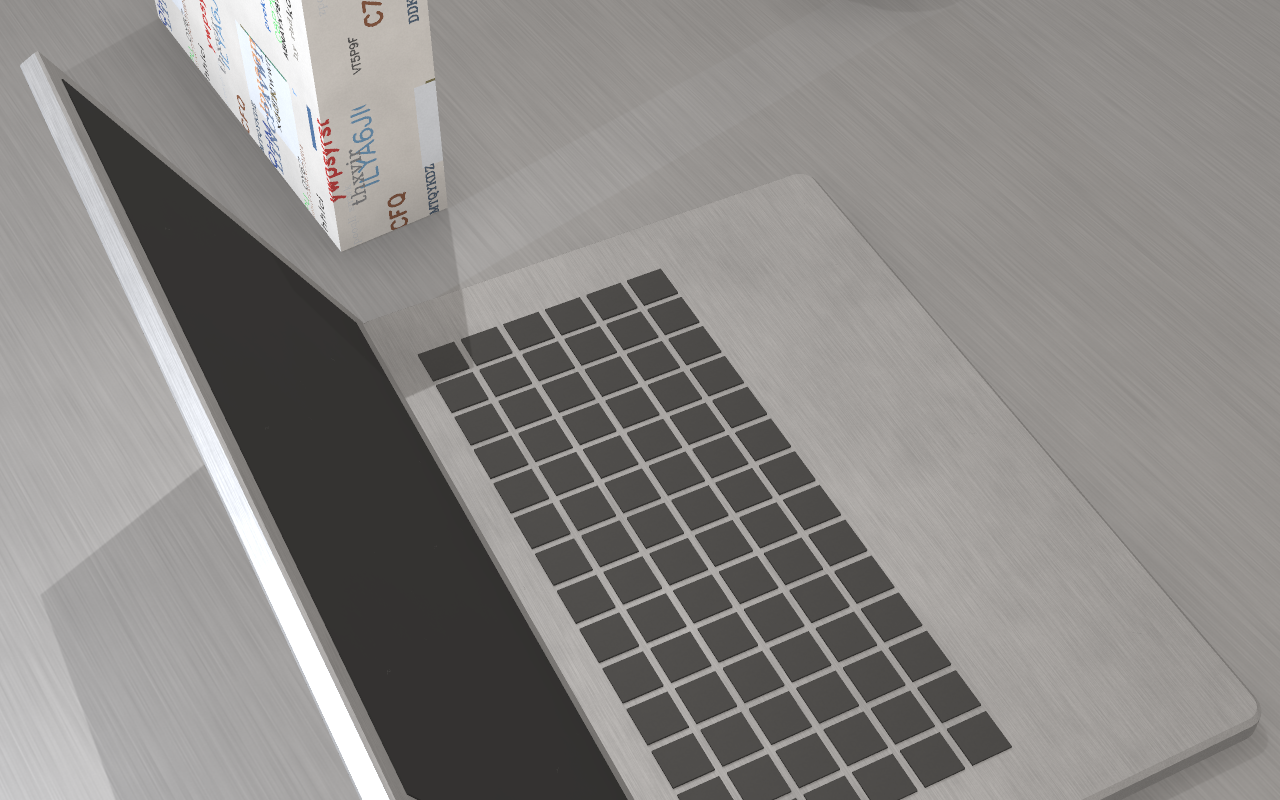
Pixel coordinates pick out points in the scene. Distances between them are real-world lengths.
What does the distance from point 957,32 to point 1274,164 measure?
0.166 m

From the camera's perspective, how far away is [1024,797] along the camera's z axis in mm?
651

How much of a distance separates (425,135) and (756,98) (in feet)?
0.570

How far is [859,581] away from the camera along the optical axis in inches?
27.96

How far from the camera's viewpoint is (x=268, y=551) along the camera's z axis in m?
0.505

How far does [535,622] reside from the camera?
699 millimetres

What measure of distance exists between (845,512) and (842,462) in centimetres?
2.5

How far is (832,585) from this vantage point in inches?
27.91

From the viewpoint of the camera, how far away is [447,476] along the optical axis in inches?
29.20

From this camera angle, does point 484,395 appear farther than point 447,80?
No

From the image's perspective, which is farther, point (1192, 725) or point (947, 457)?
point (947, 457)

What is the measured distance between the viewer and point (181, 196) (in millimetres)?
677

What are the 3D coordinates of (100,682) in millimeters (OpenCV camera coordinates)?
(-194, 102, 696)

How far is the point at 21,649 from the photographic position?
706 millimetres

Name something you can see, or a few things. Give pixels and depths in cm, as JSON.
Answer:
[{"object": "laptop", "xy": [654, 515], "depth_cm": 73.1}]

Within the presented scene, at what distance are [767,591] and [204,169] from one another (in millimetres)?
348

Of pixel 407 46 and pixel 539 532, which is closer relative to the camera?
pixel 539 532

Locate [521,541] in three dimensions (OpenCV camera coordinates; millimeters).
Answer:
(-44, 53, 724)
